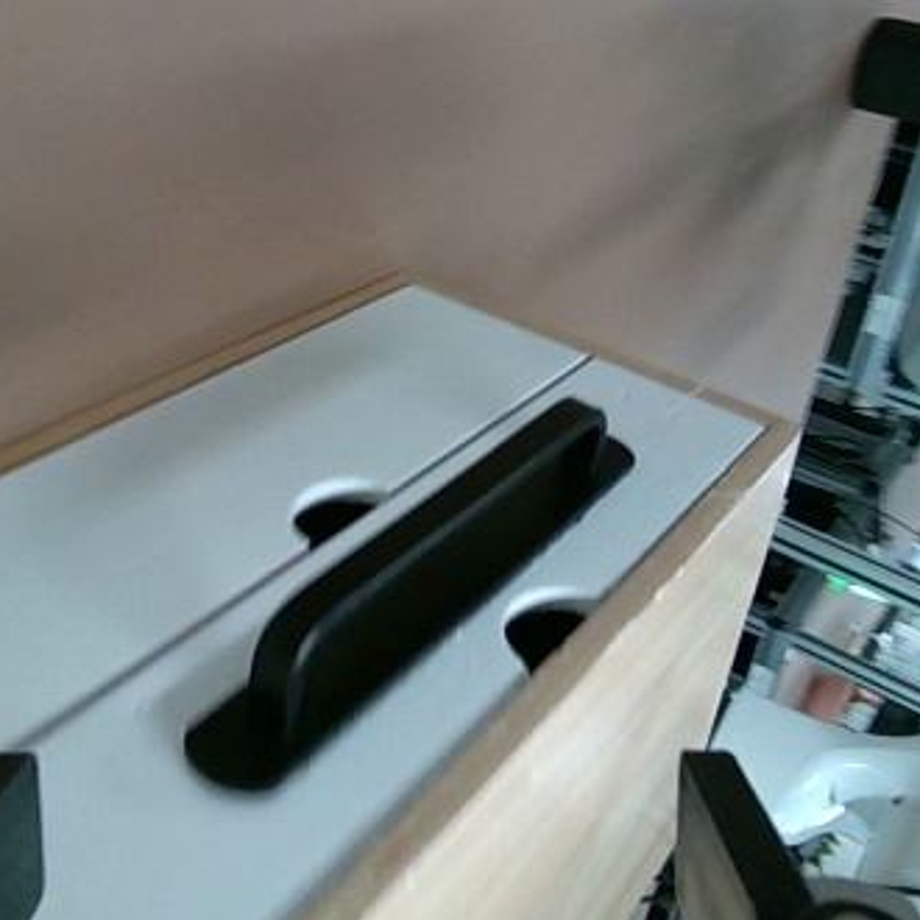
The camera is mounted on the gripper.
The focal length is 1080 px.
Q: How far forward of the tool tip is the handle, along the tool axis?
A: 13 cm
